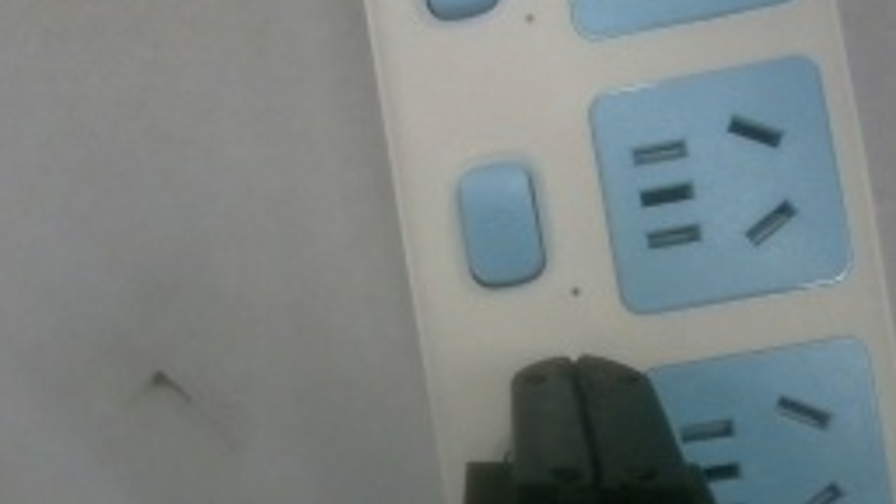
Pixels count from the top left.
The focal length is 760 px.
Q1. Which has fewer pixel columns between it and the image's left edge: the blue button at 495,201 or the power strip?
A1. the blue button

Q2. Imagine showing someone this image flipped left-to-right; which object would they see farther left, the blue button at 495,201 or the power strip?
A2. the power strip

